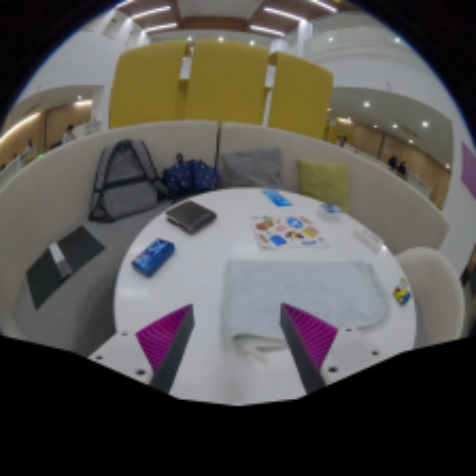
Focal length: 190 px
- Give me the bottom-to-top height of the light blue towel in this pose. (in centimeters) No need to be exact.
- Approx. 3 cm.
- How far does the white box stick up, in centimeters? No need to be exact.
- Approx. 2 cm.
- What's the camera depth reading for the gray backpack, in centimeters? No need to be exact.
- Approx. 87 cm.
